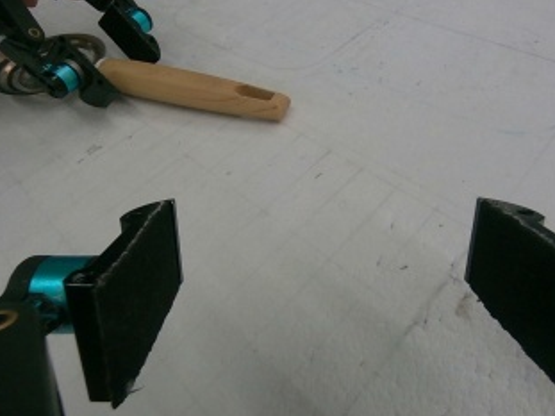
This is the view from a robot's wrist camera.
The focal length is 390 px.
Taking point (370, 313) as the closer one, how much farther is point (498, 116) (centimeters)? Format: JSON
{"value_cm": 5.4}
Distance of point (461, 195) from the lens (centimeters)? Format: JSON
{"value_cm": 17.2}
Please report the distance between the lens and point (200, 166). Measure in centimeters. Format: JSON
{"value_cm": 20.0}
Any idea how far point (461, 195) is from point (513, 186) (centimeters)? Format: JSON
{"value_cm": 2.4}
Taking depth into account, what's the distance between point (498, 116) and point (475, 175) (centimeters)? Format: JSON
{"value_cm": 4.5}
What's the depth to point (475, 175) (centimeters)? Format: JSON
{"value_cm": 17.8}
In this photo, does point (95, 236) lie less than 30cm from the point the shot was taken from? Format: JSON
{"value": true}
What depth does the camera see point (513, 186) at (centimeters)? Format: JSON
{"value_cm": 17.2}
